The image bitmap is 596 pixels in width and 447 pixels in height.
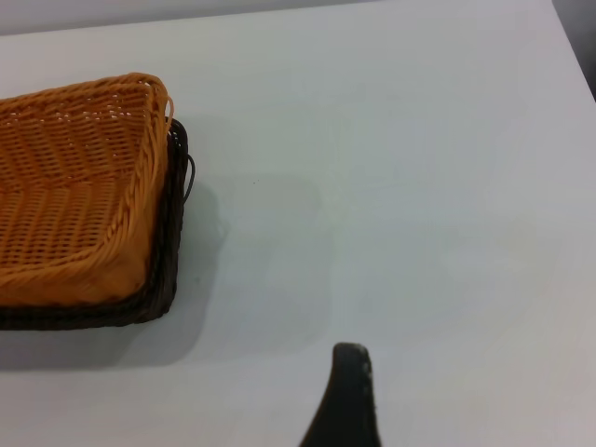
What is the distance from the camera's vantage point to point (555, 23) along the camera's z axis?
677mm

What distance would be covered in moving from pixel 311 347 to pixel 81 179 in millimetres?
269

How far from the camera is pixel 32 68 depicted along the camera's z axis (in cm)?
72.3

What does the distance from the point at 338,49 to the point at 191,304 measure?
362 millimetres

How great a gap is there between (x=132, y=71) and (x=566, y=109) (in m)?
0.501

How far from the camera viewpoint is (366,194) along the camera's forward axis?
57.0 centimetres

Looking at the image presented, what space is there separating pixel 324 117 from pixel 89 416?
1.244ft

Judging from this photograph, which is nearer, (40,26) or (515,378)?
(515,378)

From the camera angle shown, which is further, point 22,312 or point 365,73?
point 365,73

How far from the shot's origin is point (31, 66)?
72.5cm

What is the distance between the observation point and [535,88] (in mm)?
622

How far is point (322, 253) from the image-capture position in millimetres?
538

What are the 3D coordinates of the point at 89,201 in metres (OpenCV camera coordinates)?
(-0.187, -0.025, 0.523)

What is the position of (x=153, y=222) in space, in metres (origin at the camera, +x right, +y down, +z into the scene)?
(-0.111, -0.005, 0.451)

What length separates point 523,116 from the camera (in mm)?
603

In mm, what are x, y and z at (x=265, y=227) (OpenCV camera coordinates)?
(-27, -1, 560)

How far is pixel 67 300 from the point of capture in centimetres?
42.2

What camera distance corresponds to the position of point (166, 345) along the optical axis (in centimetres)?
50.5

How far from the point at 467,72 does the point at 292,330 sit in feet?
1.189

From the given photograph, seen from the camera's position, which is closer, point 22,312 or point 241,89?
point 22,312

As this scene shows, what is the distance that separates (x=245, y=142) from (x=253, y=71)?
11.1 centimetres
